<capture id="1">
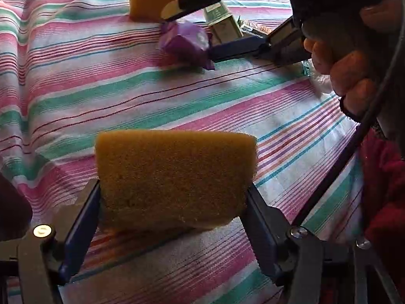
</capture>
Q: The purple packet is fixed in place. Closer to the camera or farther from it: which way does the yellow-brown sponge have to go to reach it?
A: Farther.
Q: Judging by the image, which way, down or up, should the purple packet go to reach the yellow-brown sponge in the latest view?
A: Down.
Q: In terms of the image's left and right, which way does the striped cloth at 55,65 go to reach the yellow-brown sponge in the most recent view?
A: Right.
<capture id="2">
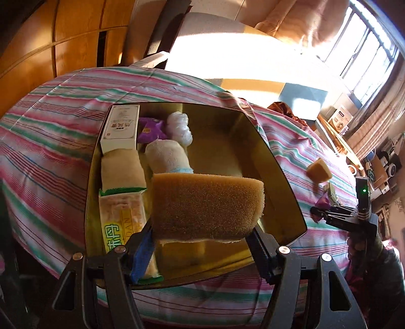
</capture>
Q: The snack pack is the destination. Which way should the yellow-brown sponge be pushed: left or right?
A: Left.
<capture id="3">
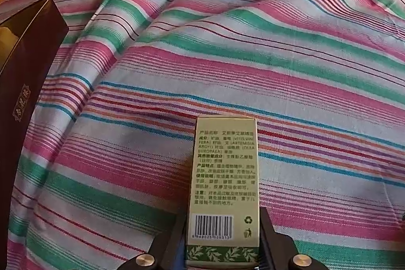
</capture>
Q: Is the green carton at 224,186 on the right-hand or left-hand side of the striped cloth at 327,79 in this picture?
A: Left.
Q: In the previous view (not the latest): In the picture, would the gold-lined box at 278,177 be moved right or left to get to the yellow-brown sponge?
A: Left.
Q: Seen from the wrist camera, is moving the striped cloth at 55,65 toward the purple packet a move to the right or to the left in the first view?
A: Right.
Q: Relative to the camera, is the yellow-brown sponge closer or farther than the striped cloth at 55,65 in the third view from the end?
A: Closer.
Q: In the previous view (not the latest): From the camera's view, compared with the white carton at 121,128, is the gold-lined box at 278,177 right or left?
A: Right.
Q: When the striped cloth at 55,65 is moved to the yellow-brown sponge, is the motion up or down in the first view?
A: Down.
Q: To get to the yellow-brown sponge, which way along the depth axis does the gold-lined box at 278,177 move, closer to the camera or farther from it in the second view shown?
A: Closer.
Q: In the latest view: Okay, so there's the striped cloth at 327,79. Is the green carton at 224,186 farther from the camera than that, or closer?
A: Closer.
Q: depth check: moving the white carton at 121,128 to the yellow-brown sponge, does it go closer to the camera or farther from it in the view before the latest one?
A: Closer.
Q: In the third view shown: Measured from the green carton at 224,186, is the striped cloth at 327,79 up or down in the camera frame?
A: Up.
